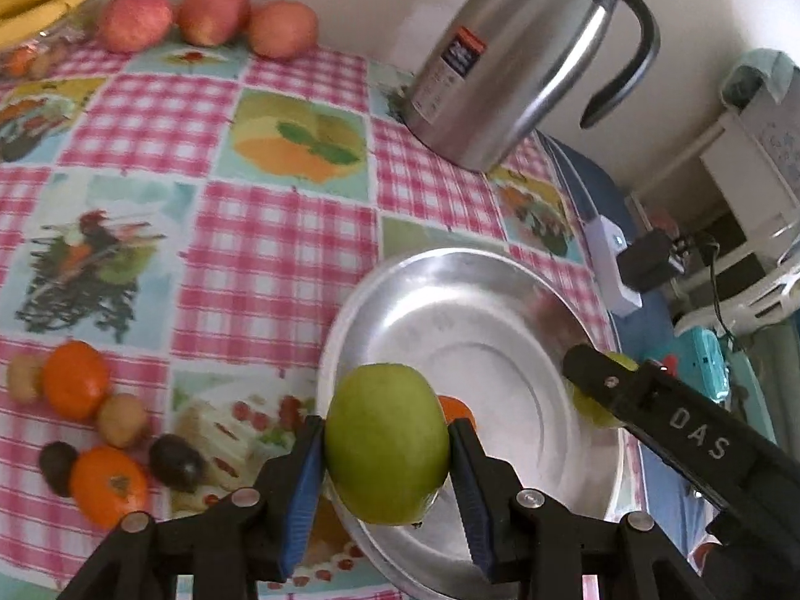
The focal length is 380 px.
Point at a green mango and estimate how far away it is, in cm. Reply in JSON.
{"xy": [385, 442], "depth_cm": 9.7}
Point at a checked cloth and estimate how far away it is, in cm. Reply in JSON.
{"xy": [264, 238], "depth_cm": 22.3}
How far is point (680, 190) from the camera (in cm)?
51.7
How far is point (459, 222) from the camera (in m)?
0.300
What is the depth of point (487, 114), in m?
0.289
